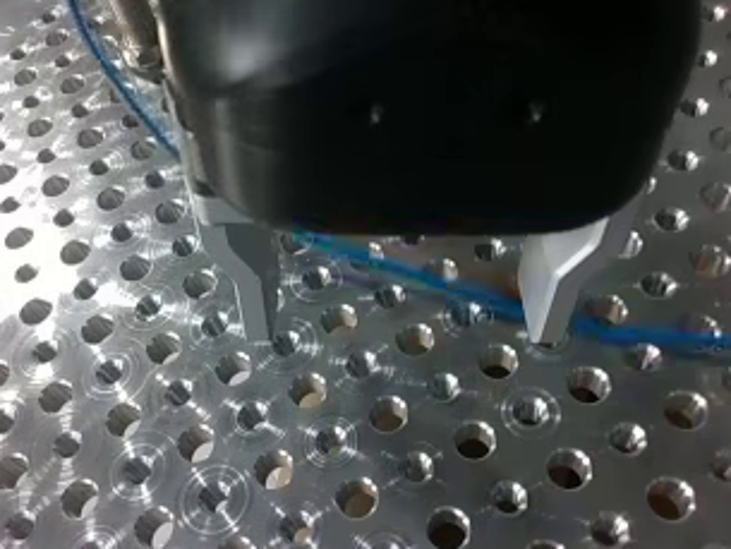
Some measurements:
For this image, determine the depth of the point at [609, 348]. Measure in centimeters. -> 16.8 centimeters.
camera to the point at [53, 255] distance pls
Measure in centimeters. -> 20.6 centimeters.
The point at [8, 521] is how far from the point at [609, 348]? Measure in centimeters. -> 14.3 centimeters.
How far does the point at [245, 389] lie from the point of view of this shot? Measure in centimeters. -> 17.5 centimeters.
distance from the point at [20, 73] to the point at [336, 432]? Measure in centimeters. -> 17.9 centimeters.
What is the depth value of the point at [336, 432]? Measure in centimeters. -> 16.6 centimeters.
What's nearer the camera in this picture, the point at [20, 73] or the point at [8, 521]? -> The point at [8, 521].
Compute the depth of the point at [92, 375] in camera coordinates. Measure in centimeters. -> 18.3 centimeters.
